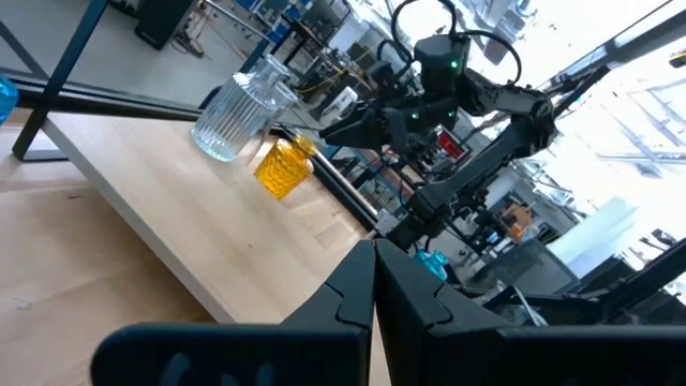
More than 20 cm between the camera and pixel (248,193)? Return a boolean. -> True
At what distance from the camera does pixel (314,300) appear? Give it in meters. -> 0.066 m
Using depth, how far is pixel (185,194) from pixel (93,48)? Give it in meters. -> 2.750 m
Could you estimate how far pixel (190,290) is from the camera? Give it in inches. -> 9.9 in
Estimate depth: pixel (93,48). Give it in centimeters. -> 233.7 cm
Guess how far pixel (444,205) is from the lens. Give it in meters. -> 0.715 m
